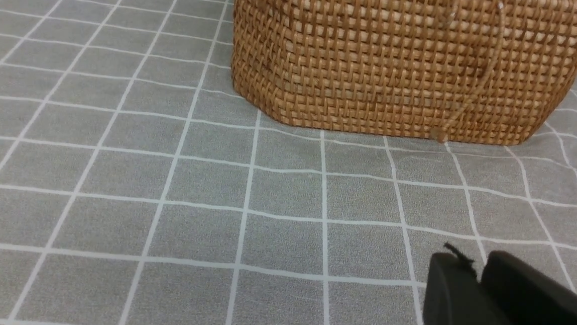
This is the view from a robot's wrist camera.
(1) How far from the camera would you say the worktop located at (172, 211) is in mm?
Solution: 261 millimeters.
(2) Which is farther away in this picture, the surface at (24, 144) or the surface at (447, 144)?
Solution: The surface at (447, 144).
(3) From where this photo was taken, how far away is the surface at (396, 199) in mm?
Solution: 291 millimeters.
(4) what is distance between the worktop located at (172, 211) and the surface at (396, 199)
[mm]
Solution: 139 millimeters.
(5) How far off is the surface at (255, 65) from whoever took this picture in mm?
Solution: 324 millimeters.
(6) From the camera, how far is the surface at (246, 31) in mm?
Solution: 318 millimeters.
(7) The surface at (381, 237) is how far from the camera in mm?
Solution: 266 millimeters.
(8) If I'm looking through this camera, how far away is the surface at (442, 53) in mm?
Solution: 294 millimeters.
